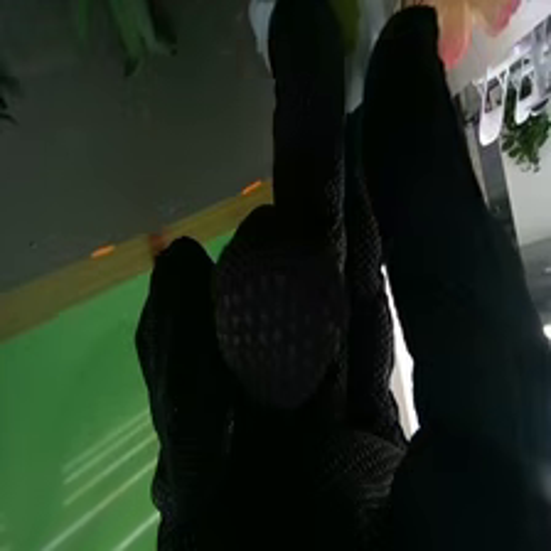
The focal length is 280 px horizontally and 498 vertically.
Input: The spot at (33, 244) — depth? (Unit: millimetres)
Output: about 184mm
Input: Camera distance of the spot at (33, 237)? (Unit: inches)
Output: about 7.0in
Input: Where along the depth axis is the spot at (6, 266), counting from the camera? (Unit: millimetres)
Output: about 188mm
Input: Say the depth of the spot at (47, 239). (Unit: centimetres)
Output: about 18.8cm
